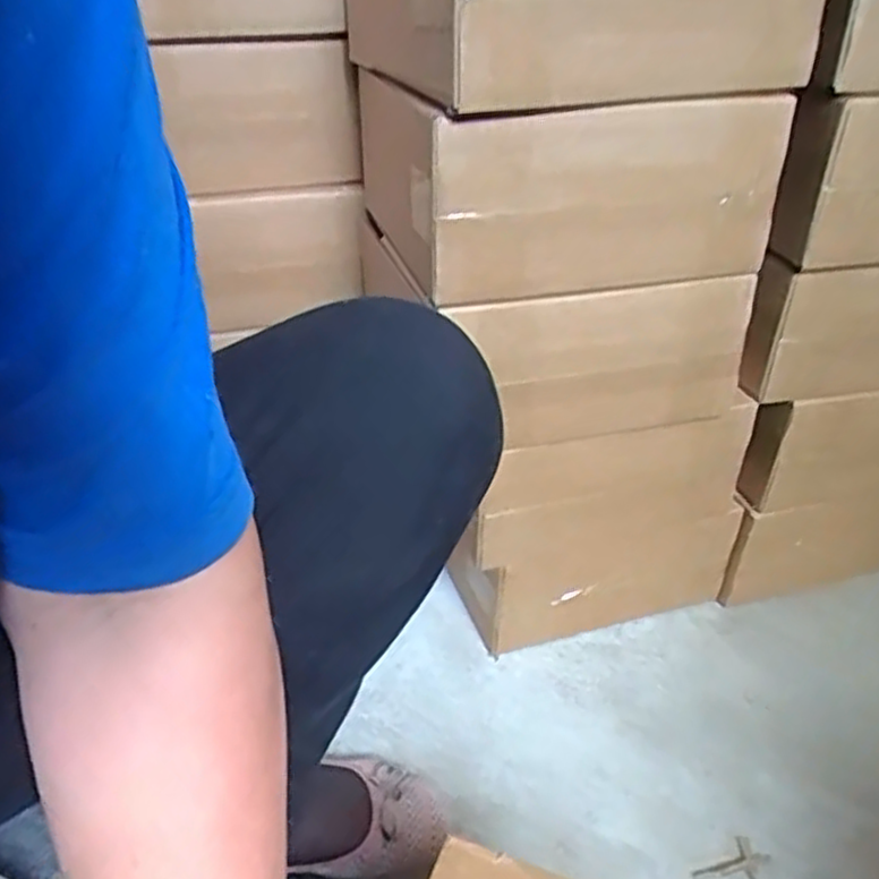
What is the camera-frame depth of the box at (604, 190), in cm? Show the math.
Edge pixels: (363, 187), (773, 209)
Real size across the line of sight ≈ 31.8 cm
Size in pixels = √((773 − 363)² + (209 − 187)²) = 411 px
Focal length ≈ 840 px
Distance from the camera = focal length × real size / size in pixels = 840 × 31.8 / 411 = 65.0 cm
